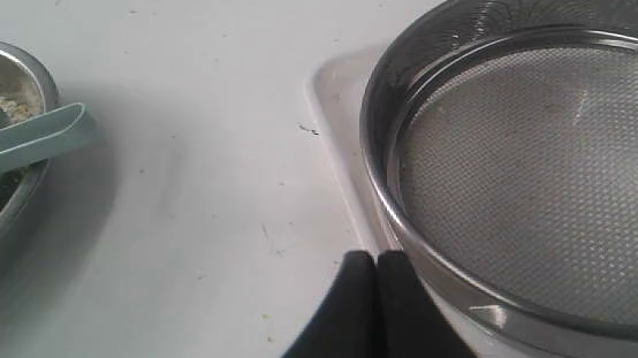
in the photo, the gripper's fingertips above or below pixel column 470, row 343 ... above
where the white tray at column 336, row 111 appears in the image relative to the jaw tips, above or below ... above
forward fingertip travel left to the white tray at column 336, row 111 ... 0.216 m
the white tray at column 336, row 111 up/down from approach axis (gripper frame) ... 0.028 m down
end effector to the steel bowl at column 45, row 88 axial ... 0.189 m
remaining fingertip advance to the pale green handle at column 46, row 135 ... 0.141 m
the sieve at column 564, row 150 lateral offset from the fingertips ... 0.101 m to the right
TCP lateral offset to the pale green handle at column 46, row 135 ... 0.145 m to the left
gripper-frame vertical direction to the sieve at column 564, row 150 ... down
